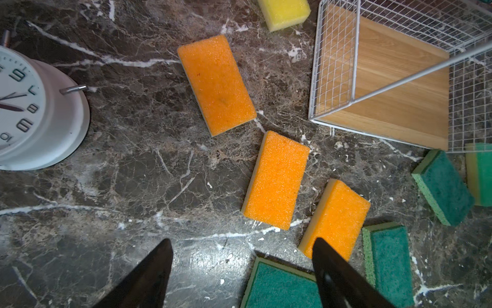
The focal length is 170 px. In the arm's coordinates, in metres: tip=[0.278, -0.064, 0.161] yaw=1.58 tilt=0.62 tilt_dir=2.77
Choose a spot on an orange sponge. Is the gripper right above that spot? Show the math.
Orange sponge: at (269, 204)
Where the gripper would land: (214, 200)
Gap right in the image ≈ 0.072 m
Gap up in the image ≈ -0.006 m
Image right, in the arm's axes = (cos(yaw), sin(yaw)) = (cos(1.58), sin(1.58)) = (-0.009, 1.000)
Image up, in the arm's axes = (-sin(yaw), cos(yaw)) = (-1.000, -0.009)
Move = gap right × image right + gap up × image up = 0.072 × (-0.009, 1.000) + (-0.006) × (-1.000, -0.009) = (0.005, 0.072) m
Target = tip + move = (0.278, -0.064) + (0.005, 0.072) = (0.283, 0.008) m
Length of the move = √(0.005² + 0.072²) = 0.072 m
Lined up (within 0.02 m)? 0.072 ≥ 0.02, so no
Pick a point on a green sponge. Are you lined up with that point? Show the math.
Green sponge: at (387, 254)
Where the gripper would land: (214, 200)
Gap right in the image ≈ 0.269 m
Gap up in the image ≈ -0.088 m
Image right, in the arm's axes = (cos(yaw), sin(yaw)) = (cos(1.58), sin(1.58)) = (-0.009, 1.000)
Image up, in the arm's axes = (-sin(yaw), cos(yaw)) = (-1.000, -0.009)
Move = gap right × image right + gap up × image up = 0.269 × (-0.009, 1.000) + (-0.088) × (-1.000, -0.009) = (0.086, 0.270) m
Target = tip + move = (0.278, -0.064) + (0.086, 0.270) = (0.364, 0.206) m
Length of the move = √(0.086² + 0.270²) = 0.283 m
Lined up (within 0.02 m)? 0.283 ≥ 0.02, so no
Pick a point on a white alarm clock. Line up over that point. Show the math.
White alarm clock: at (43, 113)
Where the gripper would land: (214, 200)
Gap right in the image ≈ -0.163 m
Gap up in the image ≈ 0.089 m
Image right, in the arm's axes = (cos(yaw), sin(yaw)) = (cos(1.58), sin(1.58)) = (-0.009, 1.000)
Image up, in the arm's axes = (-sin(yaw), cos(yaw)) = (-1.000, -0.009)
Move = gap right × image right + gap up × image up = -0.163 × (-0.009, 1.000) + 0.089 × (-1.000, -0.009) = (-0.088, -0.164) m
Target = tip + move = (0.278, -0.064) + (-0.088, -0.164) = (0.190, -0.228) m
Length of the move = √((-0.088)² + (-0.164)²) = 0.186 m
Lined up before the move (within 0.02 m)? 0.186 ≥ 0.02, so no
